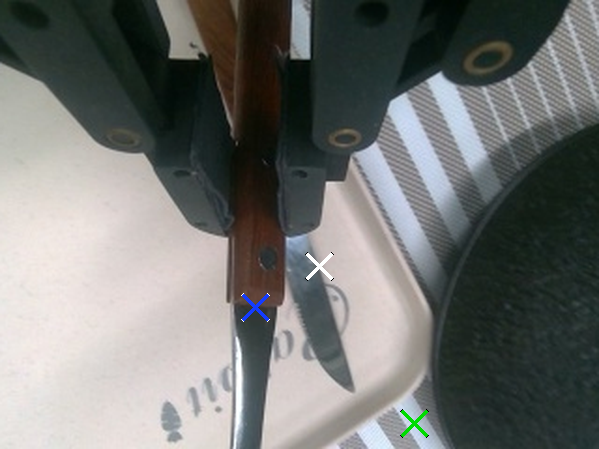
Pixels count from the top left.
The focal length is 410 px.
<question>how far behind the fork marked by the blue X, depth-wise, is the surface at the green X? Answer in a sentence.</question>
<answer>The surface at the green X is 0.116 metres farther back.</answer>
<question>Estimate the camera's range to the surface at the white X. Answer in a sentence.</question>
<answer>Its depth is about 0.184 metres.</answer>
